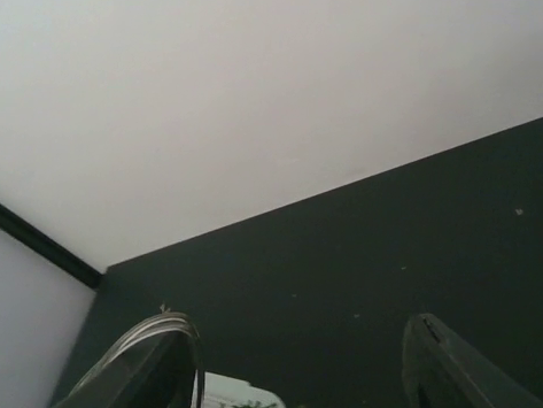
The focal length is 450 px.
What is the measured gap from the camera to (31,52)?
595 mm

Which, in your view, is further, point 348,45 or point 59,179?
point 59,179

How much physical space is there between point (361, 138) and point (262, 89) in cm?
15.9

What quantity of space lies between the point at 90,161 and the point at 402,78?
1.661 ft

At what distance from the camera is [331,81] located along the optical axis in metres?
0.577

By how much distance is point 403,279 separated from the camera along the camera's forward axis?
0.549m

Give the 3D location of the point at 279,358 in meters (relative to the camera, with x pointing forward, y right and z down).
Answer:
(0.582, 0.011, 0.195)

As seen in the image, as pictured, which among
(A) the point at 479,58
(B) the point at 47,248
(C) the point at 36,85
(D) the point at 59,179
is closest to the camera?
(A) the point at 479,58

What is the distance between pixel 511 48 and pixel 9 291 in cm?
91.5

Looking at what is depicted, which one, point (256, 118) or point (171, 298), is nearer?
point (256, 118)

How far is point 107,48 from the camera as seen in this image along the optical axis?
57.8 centimetres

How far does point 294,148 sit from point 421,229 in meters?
0.218

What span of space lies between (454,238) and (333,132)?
0.720ft

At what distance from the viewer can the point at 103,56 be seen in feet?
1.930

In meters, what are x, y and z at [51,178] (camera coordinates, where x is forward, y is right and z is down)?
(0.786, -0.381, -0.044)

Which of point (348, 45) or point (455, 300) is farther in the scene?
point (348, 45)

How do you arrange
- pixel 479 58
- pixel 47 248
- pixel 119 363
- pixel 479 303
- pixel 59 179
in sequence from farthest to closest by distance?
pixel 47 248, pixel 59 179, pixel 479 58, pixel 479 303, pixel 119 363

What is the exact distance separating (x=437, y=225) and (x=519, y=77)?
0.211 metres

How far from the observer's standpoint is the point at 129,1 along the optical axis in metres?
0.527

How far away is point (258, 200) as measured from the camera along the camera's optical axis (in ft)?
2.516

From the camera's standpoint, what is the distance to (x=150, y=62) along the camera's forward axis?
1.927 feet

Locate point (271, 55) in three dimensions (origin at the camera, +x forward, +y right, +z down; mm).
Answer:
(559, 0, -187)

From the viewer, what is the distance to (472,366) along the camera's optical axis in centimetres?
6.7
